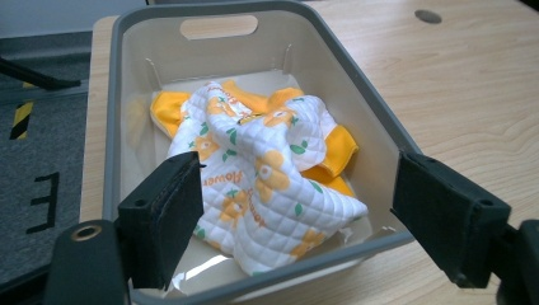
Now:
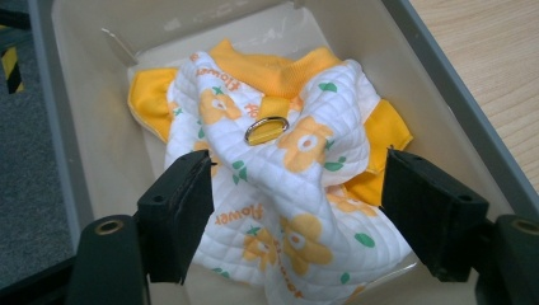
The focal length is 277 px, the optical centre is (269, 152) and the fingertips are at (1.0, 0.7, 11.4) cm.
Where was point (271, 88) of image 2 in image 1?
[259, 108]
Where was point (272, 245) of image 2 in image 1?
[246, 201]
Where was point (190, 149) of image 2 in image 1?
[190, 142]
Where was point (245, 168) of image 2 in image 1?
[236, 131]
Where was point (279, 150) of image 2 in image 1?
[260, 118]
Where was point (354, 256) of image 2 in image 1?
[305, 188]
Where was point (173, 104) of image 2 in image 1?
[184, 113]
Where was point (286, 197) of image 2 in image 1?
[262, 140]
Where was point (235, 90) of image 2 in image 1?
[234, 104]
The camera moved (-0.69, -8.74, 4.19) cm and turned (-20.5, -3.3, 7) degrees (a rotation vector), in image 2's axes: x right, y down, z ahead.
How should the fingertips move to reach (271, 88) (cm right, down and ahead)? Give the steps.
In image 1: (259, 108)
Lens distortion: small
Corrected for the turn = (259, 108) rotated by (20.5, 3.3, -7) degrees = (262, -4)
Parallax in y = -4 - 88 = -92 px
Pixels from centre = -4 - 152 = -156 px
Depth = (focal length * move down - pixels from centre * move ahead) / parallax = (277 * (-8.74) - (-156) * 4.19) / (-92) = (-2420.98 - (-653.64)) / (-92) = -1767.34 / (-92) = 19.2 cm
Right of the camera = (x - centre x) * depth / focal length = (271 - 269) * 19.2 / 277 = 0.1 cm
Down from the camera = (y - centre y) * depth / focal length = (88 - 152) * 19.2 / 277 = -4.4 cm
Offset = (right, down, depth) - fingertips = (0.1, -4.4, 19.2) - (1.0, 0.7, 11.4) = (-0.9, -5.1, 7.8) cm
Between the fingers? no
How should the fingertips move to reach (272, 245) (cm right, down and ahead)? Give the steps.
In image 1: (246, 201)
Lens distortion: small
Corrected for the turn = (246, 201) rotated by (20.5, 3.3, -7) degrees = (262, 103)
Parallax in y = 103 - 245 = -142 px
Pixels from centre = 103 - 152 = -49 px
Depth = (focal length * move down - pixels from centre * move ahead) / parallax = (277 * (-8.74) - (-49) * 4.19) / (-142) = (-2420.98 - (-205.31)) / (-142) = -2215.67 / (-142) = 15.6 cm
Right of the camera = (x - centre x) * depth / focal length = (272 - 269) * 15.6 / 277 = 0.2 cm
Down from the camera = (y - centre y) * depth / focal length = (245 - 152) * 15.6 / 277 = 5.2 cm
Offset = (right, down, depth) - fingertips = (0.2, 5.2, 15.6) - (1.0, 0.7, 11.4) = (-0.8, 4.5, 4.2) cm
Between the fingers? no
